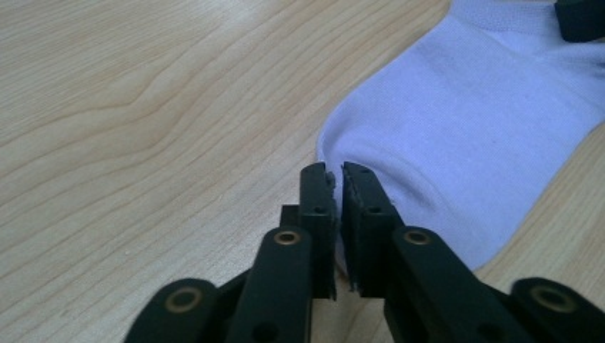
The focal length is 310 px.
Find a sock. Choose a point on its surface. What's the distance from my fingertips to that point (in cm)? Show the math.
Where the fingertips would meet: at (329, 192), depth ≈ 11.4 cm
Sock: at (470, 119), depth ≈ 12.2 cm
Ahead = object depth − fingertip depth = 12.2 − 11.4 = 0.8 cm
Right of the fingertips ≈ 5.7 cm
Down from the fingertips ≈ -2.8 cm
Straight-line distance = √(ahead² + right² + down²) = √(0.8² + 5.7² + (-2.8)²) = 6.4 cm
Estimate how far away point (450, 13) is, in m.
0.162
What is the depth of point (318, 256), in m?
0.075
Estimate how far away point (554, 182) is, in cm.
12.1
